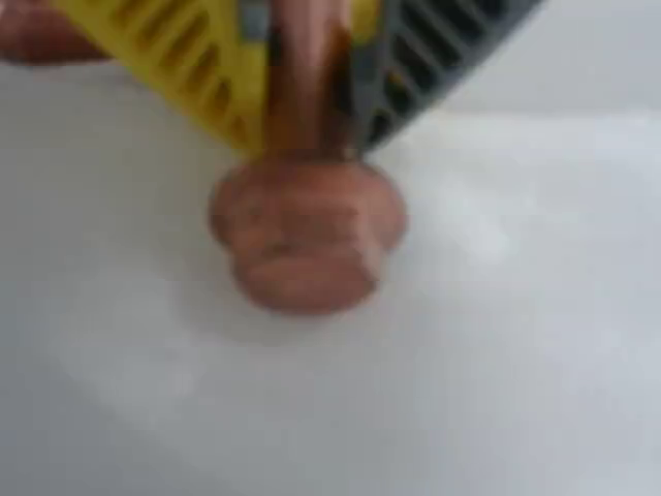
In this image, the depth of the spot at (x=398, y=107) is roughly 0.083m.
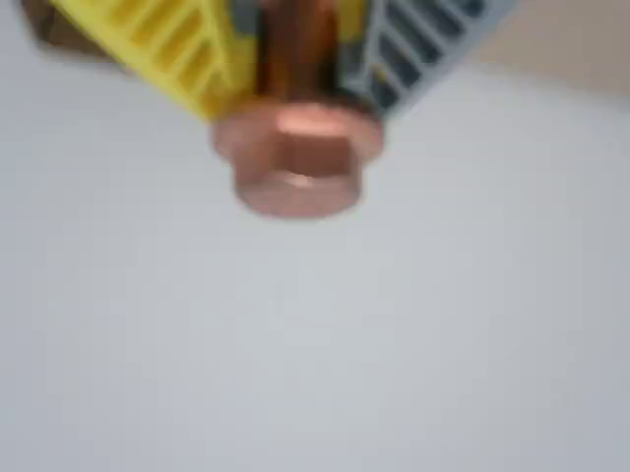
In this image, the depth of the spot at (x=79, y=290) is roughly 0.416m.
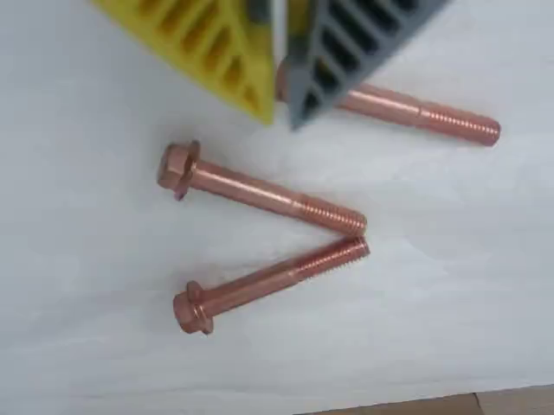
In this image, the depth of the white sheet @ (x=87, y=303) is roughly 0.183m.
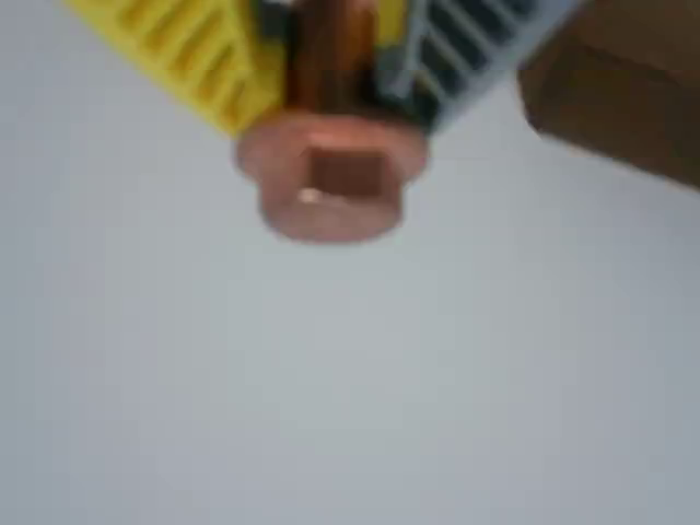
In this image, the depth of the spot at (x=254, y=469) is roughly 0.448m.
